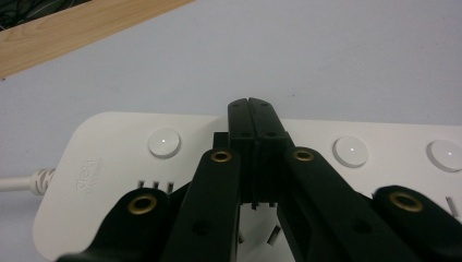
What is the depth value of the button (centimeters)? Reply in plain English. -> Roughly 10.8 cm from the viewpoint.
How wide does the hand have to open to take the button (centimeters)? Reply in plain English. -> Best guess: 1.4 cm.
